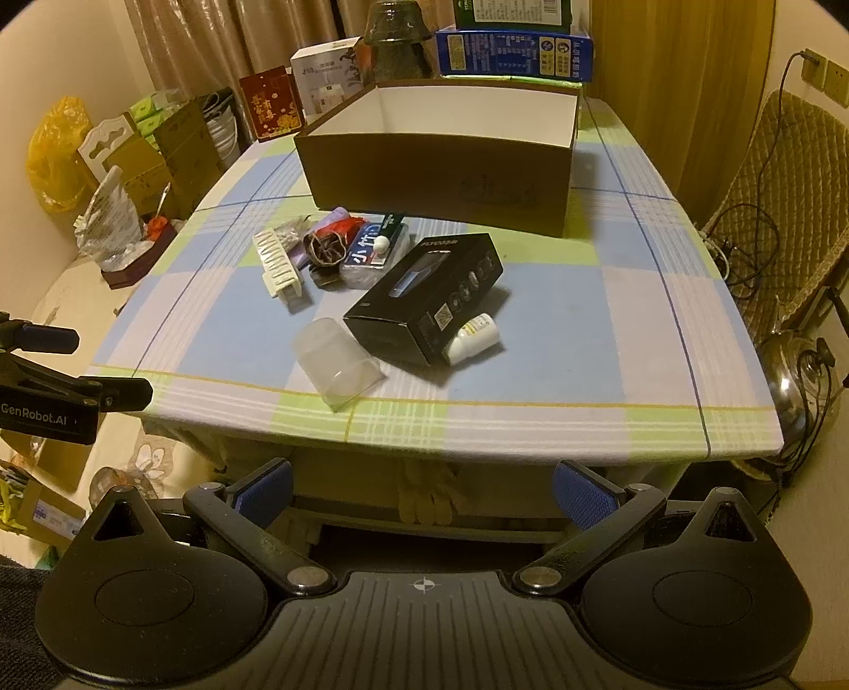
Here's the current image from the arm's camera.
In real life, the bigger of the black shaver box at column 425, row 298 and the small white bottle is the black shaver box.
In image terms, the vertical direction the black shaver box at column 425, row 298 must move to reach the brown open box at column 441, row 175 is up.
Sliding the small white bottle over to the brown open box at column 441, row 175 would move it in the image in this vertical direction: up.
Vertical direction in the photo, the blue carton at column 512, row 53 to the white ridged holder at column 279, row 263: down.
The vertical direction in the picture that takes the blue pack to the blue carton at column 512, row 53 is up.
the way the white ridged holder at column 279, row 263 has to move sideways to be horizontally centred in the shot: right.
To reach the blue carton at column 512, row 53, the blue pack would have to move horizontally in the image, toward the right.
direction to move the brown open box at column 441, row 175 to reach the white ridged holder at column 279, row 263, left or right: left
